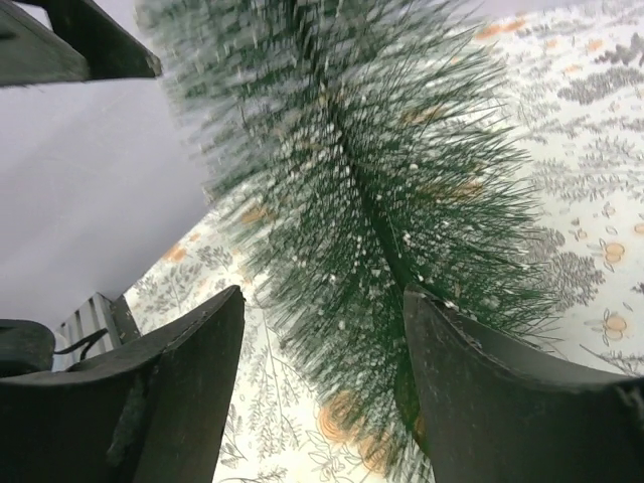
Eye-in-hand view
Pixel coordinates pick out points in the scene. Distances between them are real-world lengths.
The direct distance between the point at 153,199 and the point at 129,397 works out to 70cm.
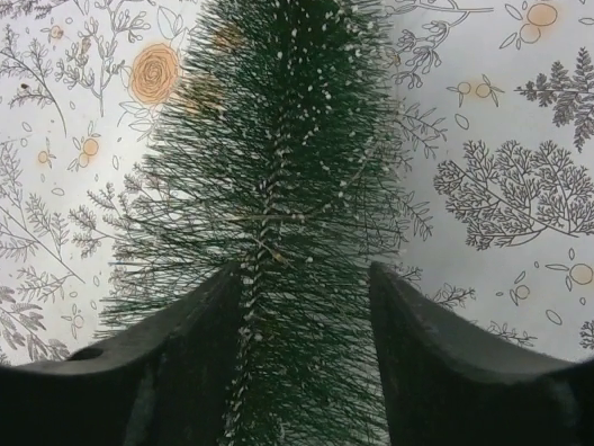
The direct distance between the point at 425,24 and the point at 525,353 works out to 20cm.
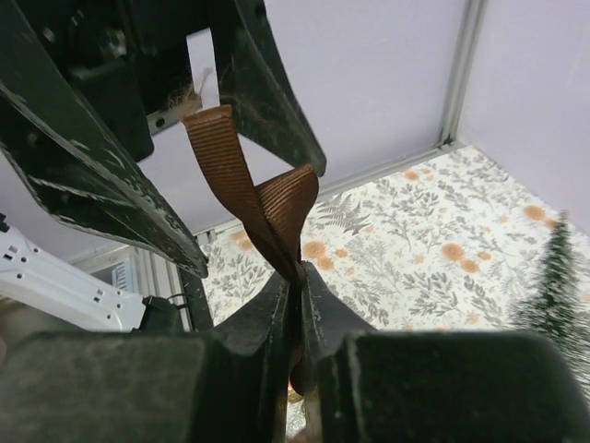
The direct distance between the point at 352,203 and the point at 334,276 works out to 19cm.
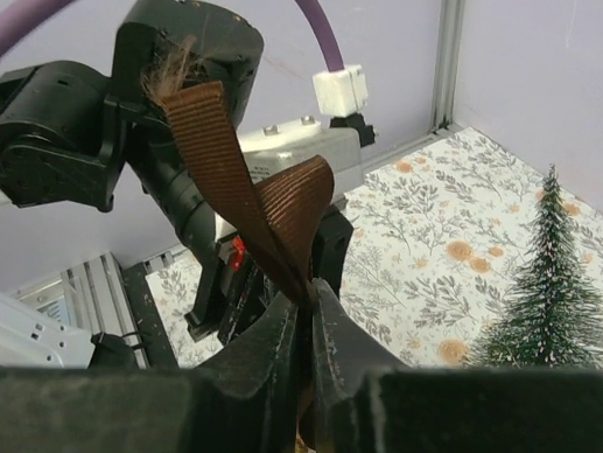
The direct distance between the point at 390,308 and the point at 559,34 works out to 48cm.
